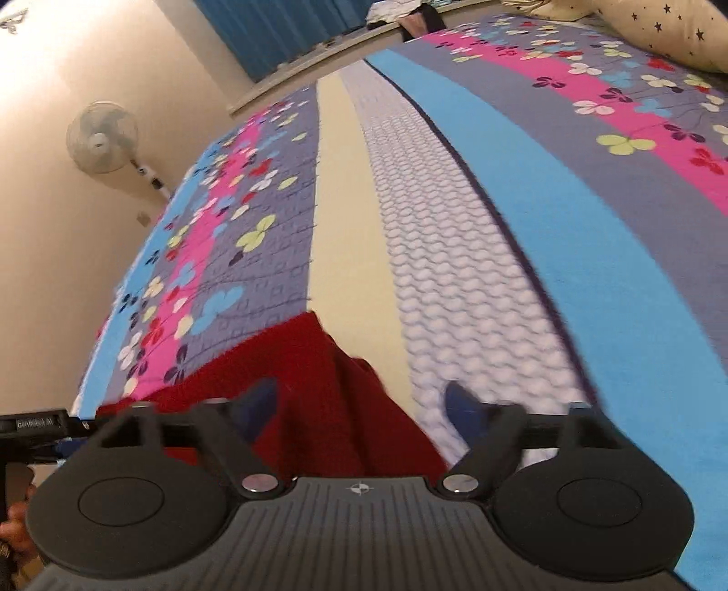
For my depth test, please say which of the surface at (566, 207) and the surface at (288, 347) is the farther object.
The surface at (566, 207)
What is the depth value of the surface at (561, 265), in cm?
24 centimetres
What margin of depth does the surface at (204, 56) have over the surface at (475, 200), in cm?
109 centimetres
Find the depth of the surface at (290, 203). Give it in cm.
51 centimetres
